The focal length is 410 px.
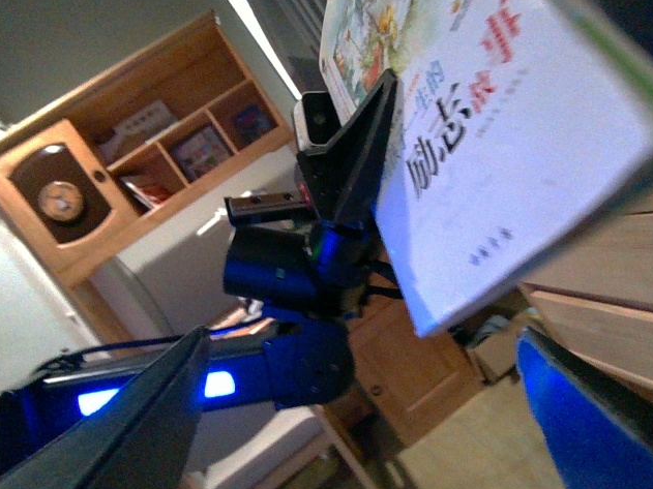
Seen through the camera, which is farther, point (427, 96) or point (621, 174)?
point (427, 96)

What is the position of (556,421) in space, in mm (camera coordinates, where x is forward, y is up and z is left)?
(92, -40, -52)

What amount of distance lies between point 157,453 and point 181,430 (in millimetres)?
10

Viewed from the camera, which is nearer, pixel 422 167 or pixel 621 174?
pixel 621 174

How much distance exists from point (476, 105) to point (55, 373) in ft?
1.25

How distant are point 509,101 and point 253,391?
0.922 feet

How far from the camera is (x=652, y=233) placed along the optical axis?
1.481ft

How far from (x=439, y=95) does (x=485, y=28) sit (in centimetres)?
3.2

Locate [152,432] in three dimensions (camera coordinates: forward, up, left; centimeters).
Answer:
(8.0, -3.7, 3.4)

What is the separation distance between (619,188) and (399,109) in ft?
0.39

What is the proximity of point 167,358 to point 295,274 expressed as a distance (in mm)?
239

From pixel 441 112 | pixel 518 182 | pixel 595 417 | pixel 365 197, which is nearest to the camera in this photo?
pixel 595 417

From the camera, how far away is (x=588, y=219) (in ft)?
0.33

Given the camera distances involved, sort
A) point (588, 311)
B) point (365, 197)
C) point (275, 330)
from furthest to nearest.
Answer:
1. point (588, 311)
2. point (275, 330)
3. point (365, 197)

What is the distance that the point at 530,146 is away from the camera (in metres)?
0.12

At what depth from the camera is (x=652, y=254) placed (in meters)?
0.47

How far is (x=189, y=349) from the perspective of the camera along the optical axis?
0.10m

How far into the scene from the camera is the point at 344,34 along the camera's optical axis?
250 millimetres

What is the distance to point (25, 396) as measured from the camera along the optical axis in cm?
31.8

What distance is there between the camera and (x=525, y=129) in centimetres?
11.6

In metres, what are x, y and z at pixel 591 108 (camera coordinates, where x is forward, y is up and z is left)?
(0.096, 0.032, -0.062)

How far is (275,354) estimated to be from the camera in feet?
1.07

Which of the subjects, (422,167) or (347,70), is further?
(347,70)
